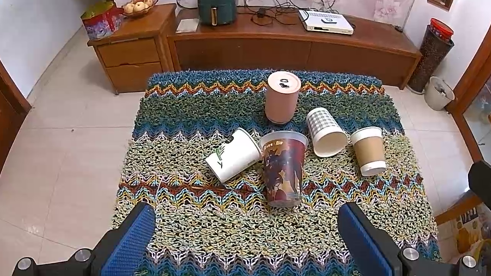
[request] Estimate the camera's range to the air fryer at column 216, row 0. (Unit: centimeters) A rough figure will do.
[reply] Maybe 117 cm.
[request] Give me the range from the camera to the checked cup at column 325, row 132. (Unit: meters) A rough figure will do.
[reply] Close to 0.42 m.
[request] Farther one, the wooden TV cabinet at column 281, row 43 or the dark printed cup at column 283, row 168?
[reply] The wooden TV cabinet is further.
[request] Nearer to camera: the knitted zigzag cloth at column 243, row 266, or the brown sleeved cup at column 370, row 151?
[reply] It's the knitted zigzag cloth.
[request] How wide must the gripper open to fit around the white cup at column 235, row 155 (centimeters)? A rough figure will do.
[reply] My estimate is 6 cm.
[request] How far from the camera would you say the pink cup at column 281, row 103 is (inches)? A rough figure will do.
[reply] Around 18 in.
